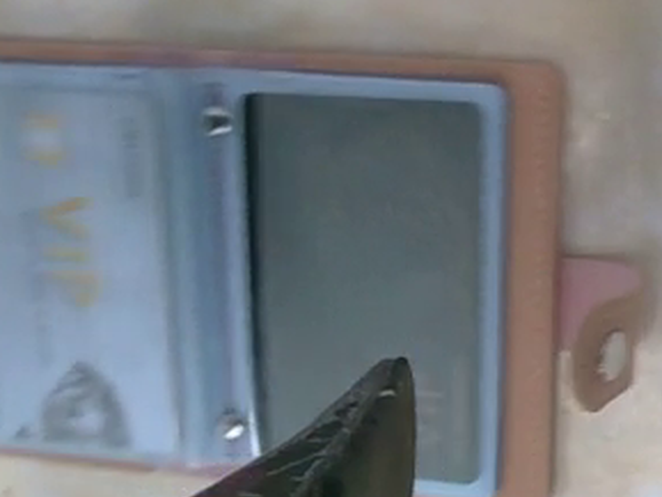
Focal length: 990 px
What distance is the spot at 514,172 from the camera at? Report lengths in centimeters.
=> 20.7
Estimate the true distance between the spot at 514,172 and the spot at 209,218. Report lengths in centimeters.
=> 7.0
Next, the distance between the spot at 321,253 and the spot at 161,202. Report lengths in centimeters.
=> 3.9
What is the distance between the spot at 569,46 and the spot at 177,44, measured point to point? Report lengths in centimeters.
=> 9.0
